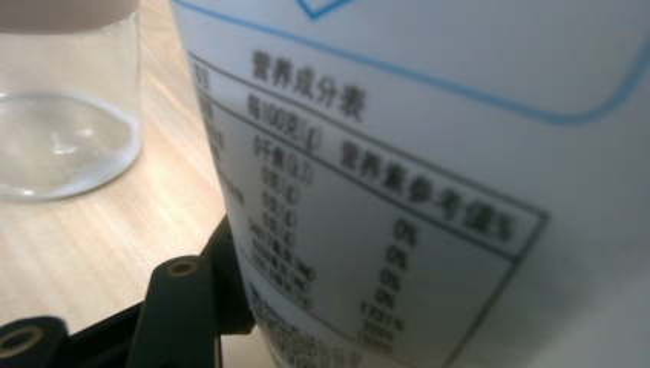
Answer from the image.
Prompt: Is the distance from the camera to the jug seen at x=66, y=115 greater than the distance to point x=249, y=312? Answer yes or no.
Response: yes

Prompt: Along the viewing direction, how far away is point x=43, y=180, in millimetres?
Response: It's 136 mm away.

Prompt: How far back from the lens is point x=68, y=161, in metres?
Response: It's about 0.136 m away.

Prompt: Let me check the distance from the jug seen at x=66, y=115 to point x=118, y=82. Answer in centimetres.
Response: Best guess: 2.3 cm.

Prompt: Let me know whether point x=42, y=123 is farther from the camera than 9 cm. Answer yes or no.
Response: yes

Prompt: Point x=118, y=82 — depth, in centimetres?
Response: Maybe 13.3 cm.

